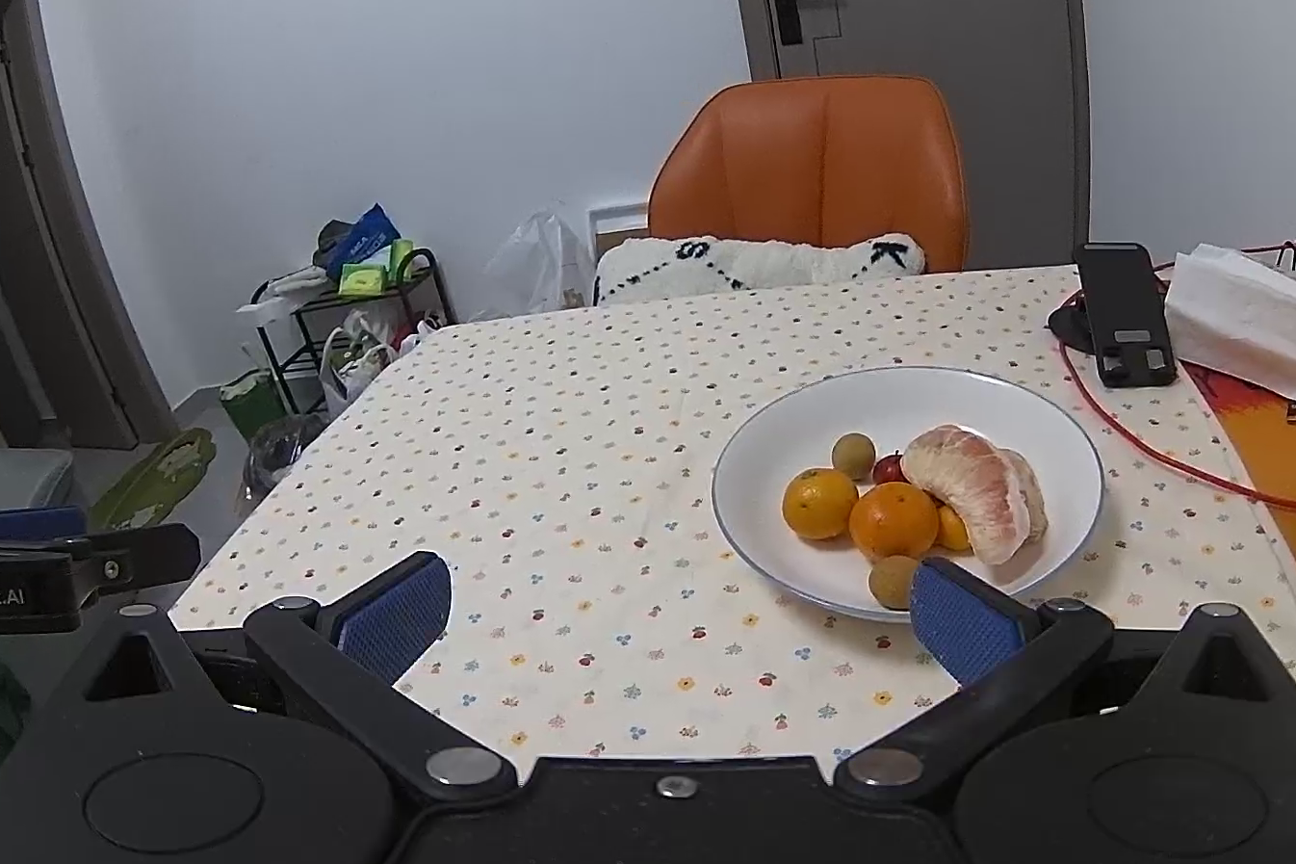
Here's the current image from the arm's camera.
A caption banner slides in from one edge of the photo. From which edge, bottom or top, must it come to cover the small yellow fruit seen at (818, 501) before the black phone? Bottom.
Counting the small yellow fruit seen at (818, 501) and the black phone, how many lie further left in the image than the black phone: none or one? One.
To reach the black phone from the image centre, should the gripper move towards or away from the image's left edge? Away from.
